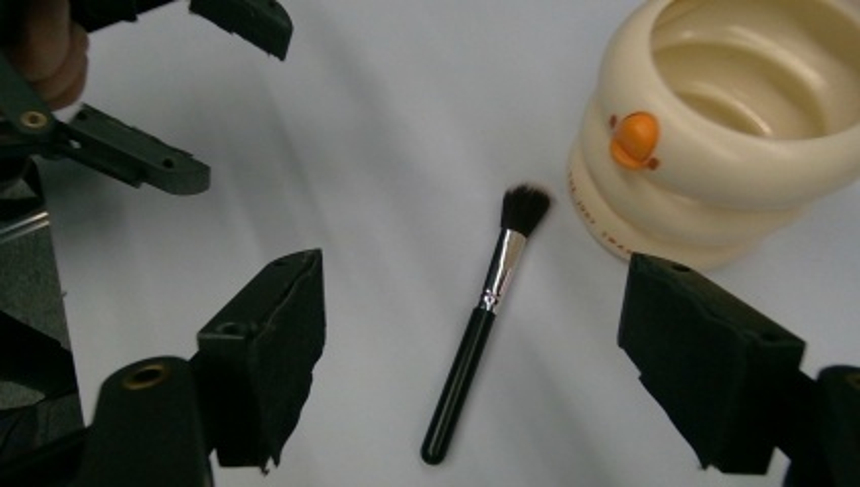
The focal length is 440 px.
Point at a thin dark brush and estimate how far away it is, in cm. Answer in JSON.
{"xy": [526, 201], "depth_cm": 24.3}
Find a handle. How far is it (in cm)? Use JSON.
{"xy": [443, 423], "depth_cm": 19.9}
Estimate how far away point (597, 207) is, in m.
0.214
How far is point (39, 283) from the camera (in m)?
0.926
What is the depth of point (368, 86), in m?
0.296
